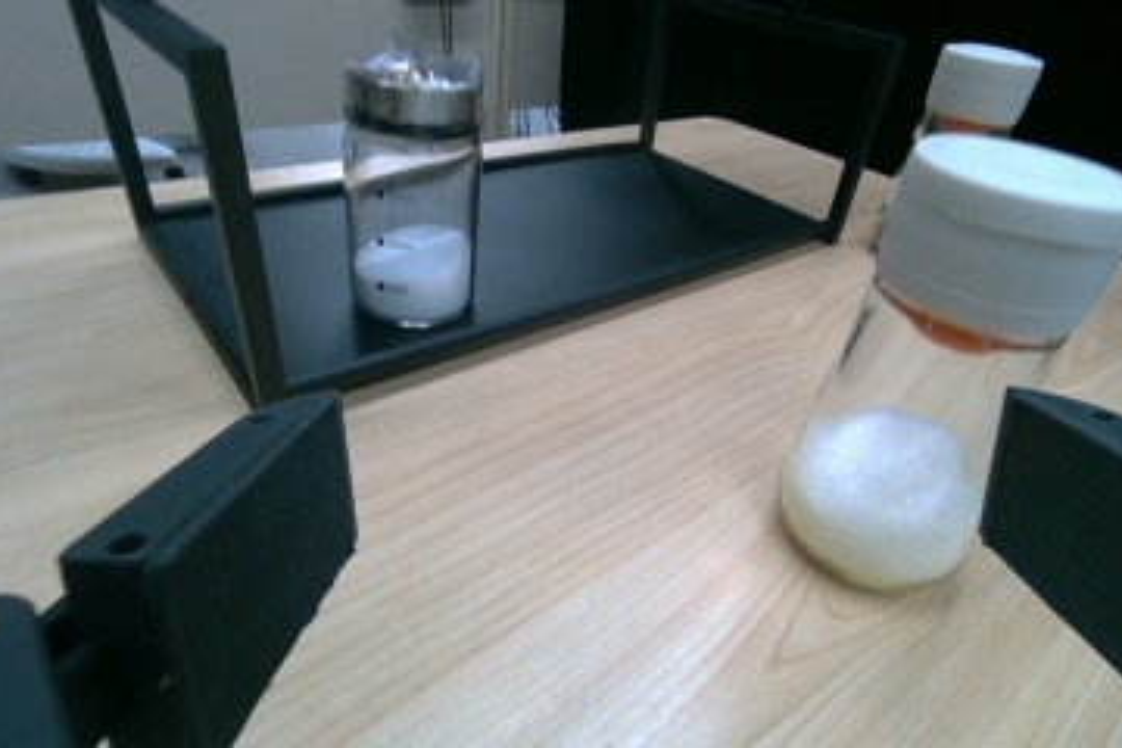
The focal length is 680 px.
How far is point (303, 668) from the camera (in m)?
0.184
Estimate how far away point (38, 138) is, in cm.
126.3
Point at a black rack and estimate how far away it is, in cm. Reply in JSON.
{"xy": [612, 225], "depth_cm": 46.7}
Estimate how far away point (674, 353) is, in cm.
35.8
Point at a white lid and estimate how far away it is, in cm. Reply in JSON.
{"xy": [983, 82], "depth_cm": 38.9}
